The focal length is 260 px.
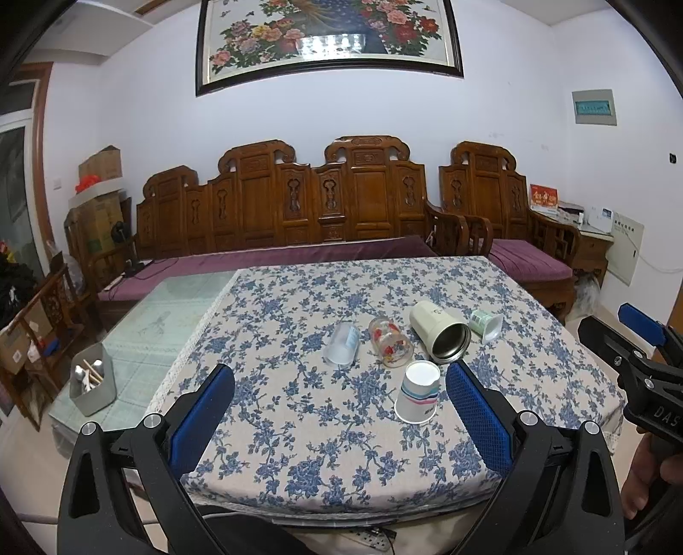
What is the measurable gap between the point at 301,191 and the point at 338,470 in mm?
1512

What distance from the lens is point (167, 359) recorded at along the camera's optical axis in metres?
0.518

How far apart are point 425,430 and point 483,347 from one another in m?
0.254

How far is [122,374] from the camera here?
46.1 centimetres

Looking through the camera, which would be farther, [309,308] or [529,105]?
[529,105]

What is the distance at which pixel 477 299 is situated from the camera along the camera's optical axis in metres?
0.682

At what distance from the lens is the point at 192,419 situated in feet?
0.236

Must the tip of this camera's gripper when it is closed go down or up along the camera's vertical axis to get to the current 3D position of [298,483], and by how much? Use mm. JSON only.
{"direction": "down", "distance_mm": 230}

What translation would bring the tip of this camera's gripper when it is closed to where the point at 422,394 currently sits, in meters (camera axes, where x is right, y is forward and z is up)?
(0.116, 0.210, -0.114)

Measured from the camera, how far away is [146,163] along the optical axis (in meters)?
1.436

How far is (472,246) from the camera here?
1134 millimetres

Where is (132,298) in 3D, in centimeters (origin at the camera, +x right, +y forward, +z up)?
(-114.2, 109.9, -4.7)

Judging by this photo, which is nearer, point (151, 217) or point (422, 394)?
point (422, 394)

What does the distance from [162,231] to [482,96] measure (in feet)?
8.155

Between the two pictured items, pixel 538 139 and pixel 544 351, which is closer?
pixel 544 351

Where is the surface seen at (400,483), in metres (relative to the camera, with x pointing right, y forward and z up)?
(0.079, 0.277, -0.261)

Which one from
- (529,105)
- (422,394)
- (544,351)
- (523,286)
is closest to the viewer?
(422,394)

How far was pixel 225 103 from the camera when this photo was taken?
1304mm

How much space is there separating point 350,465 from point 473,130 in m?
1.910

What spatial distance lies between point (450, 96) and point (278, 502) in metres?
2.036

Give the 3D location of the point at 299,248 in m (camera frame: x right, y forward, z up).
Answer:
(-0.240, 1.498, 0.240)

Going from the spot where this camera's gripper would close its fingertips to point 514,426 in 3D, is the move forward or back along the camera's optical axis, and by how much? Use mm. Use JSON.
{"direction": "back", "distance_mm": 67}

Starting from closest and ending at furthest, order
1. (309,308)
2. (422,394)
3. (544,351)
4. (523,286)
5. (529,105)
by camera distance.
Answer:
1. (422,394)
2. (544,351)
3. (309,308)
4. (523,286)
5. (529,105)

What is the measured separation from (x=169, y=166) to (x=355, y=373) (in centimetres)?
194.2

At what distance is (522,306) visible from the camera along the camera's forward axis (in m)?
0.629

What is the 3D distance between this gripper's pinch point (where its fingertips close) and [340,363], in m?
0.384

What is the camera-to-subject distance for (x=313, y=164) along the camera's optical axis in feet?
4.965
